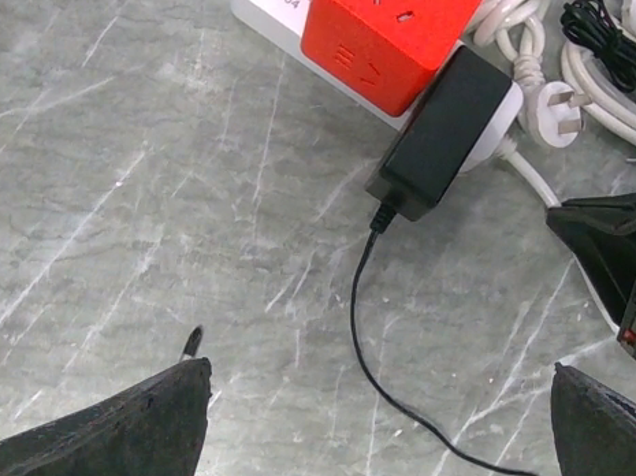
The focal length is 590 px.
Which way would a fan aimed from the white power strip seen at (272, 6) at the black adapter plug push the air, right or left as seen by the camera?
right
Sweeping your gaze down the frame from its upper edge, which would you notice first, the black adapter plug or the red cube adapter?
the red cube adapter
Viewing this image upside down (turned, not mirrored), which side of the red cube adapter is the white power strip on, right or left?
right
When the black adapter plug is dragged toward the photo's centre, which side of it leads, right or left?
left
